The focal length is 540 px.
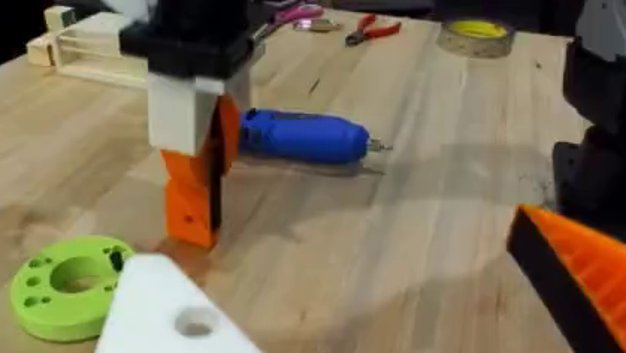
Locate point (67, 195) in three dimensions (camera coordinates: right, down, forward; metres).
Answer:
(-0.220, 0.017, 0.470)

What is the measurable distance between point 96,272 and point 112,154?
0.18 metres

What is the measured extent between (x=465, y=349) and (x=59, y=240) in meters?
0.31

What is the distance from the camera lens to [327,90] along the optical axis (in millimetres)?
690

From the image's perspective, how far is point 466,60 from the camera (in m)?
0.80

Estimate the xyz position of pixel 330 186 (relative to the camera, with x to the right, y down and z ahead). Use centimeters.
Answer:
(1.6, 0.9, 50.7)

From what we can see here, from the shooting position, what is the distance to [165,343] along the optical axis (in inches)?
4.91

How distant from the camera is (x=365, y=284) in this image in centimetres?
40.2

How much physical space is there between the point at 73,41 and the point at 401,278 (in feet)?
1.74

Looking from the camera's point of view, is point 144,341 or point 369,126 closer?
point 144,341

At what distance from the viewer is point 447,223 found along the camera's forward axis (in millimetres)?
472

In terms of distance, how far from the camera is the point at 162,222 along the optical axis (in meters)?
0.45

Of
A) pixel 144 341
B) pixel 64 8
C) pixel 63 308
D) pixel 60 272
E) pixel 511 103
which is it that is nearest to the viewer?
pixel 144 341

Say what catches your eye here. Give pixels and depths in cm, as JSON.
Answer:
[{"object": "bare white holder", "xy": [175, 343], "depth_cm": 12.5}, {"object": "table", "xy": [290, 256], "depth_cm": 42.3}]

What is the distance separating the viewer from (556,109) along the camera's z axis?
67.6cm

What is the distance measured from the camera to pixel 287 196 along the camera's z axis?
489mm

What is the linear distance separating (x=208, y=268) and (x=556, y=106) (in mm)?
484

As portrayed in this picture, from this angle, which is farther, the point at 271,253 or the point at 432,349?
the point at 271,253
